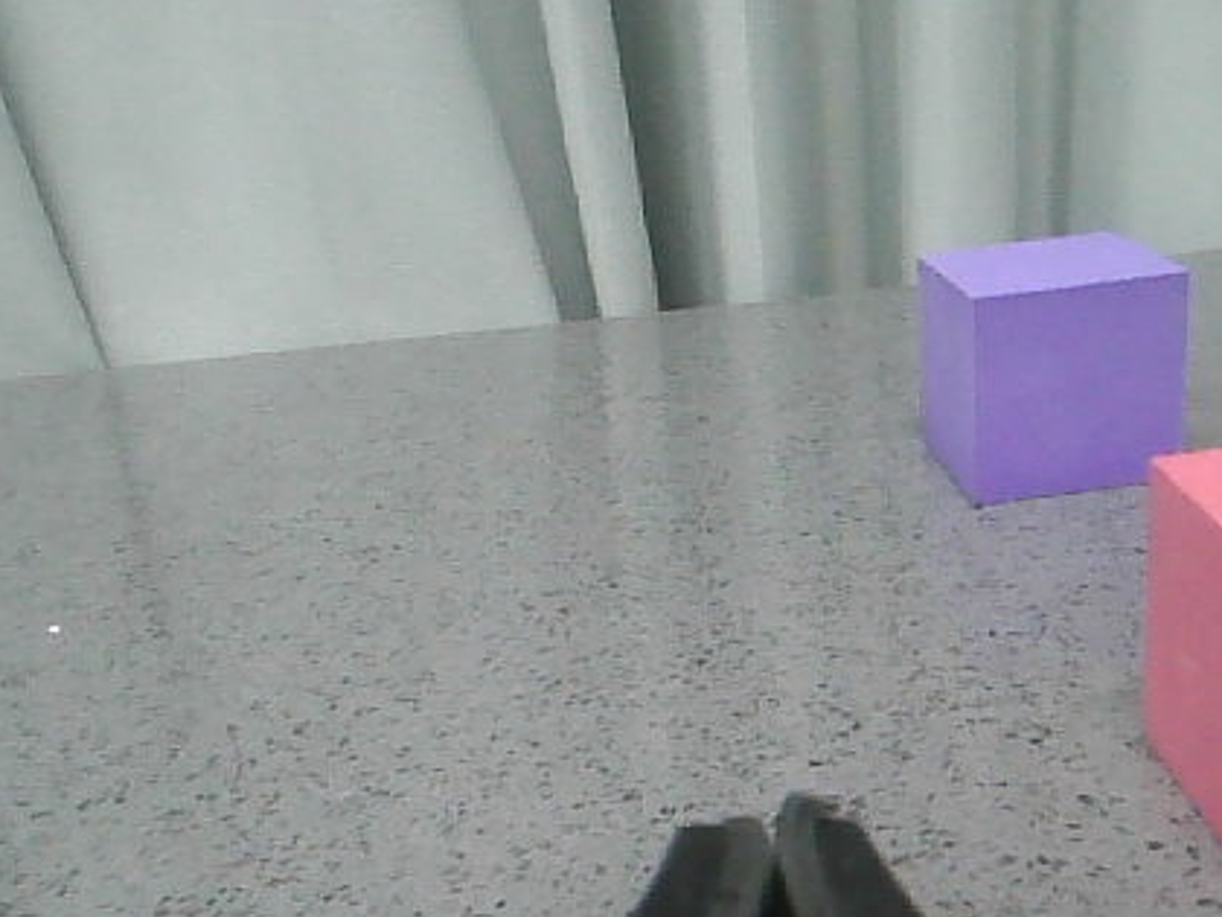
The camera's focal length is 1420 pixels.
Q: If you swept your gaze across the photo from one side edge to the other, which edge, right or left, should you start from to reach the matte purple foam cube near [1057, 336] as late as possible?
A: Left.
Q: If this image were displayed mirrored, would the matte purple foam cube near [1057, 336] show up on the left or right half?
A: Left.
